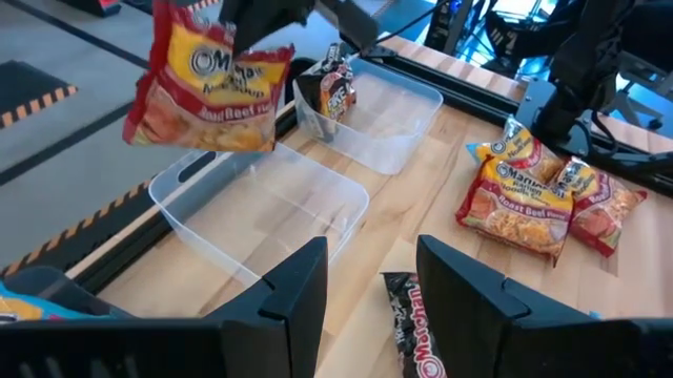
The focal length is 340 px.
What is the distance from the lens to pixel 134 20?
239.9 centimetres

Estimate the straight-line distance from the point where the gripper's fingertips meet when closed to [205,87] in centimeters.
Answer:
22.3

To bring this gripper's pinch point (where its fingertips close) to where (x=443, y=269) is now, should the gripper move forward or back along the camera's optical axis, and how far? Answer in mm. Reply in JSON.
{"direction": "back", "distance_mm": 26}

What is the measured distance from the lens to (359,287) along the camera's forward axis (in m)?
0.386

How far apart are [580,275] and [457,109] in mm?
354

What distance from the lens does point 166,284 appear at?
1.186ft

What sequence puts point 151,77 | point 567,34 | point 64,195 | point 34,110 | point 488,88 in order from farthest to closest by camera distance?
point 567,34, point 34,110, point 64,195, point 488,88, point 151,77

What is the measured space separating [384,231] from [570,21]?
235.1 cm

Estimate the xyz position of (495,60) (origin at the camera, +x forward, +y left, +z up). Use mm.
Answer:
(2277, -1053, 890)

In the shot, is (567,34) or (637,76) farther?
(637,76)

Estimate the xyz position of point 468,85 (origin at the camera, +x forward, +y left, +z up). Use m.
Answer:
(0.675, -0.257, 0.213)

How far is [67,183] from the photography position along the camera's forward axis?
56.36 inches

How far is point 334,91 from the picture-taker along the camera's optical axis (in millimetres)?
498

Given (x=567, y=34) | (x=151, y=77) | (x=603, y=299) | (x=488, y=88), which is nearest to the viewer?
(x=151, y=77)

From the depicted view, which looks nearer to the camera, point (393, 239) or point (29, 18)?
point (393, 239)

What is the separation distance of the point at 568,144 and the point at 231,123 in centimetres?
55.3

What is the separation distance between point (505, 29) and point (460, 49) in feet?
0.996

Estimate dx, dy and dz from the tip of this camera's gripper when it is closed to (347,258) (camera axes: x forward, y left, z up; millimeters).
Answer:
(298, 0, -61)

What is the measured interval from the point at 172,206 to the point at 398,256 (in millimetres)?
271

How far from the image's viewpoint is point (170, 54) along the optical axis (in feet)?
0.797

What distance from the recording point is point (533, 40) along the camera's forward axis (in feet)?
6.948

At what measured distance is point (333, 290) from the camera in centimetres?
37.9

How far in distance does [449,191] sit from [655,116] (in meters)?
2.665

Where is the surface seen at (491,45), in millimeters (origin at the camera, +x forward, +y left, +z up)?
(2284, -1029, 992)

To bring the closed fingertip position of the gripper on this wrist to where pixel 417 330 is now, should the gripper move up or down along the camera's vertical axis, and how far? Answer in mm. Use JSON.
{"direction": "down", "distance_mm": 112}

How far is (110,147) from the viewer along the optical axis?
1.594 m
